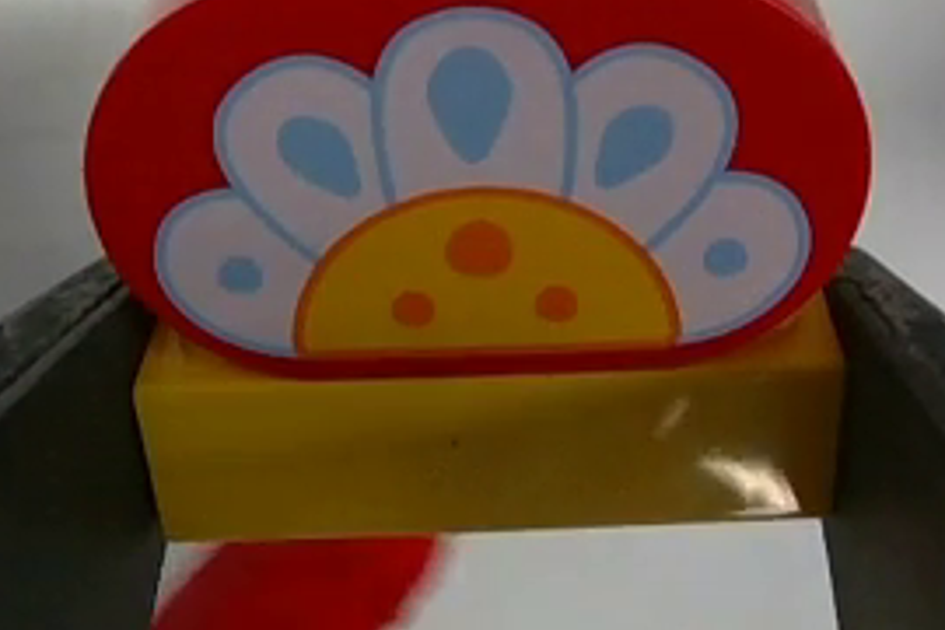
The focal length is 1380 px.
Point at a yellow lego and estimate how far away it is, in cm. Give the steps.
Location: (264, 456)
Edges: (146, 440), (838, 406)
Apparent size = sqrt((838 - 146)^2 + (440 - 406)^2) = 693 px
Actual size: about 6.2 cm
Depth = focal length * actual size / apparent size = 1380 * 6.2 / 693 = 12.3 cm
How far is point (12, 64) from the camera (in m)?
0.219
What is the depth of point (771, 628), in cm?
35.4
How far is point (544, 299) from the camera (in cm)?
11.5
